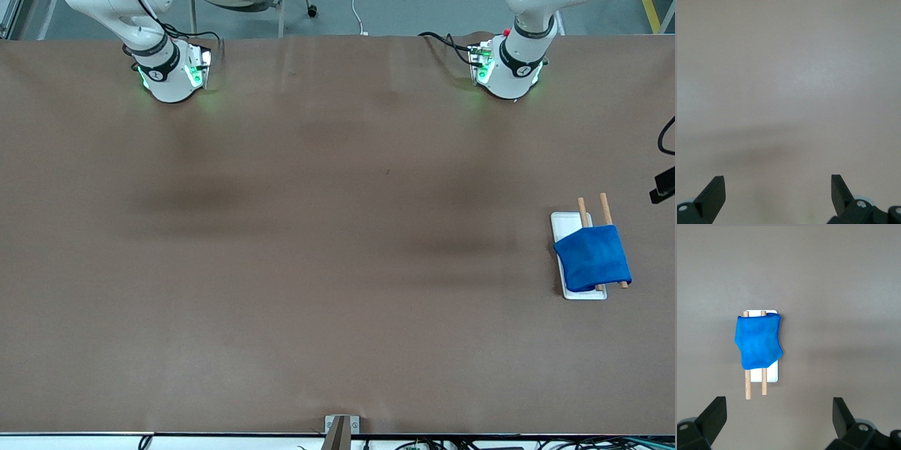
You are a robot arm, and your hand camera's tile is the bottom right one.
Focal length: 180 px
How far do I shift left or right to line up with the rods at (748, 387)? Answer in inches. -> left by 4.2 inches
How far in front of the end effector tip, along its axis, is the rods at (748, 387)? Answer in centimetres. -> about 32.3 centimetres
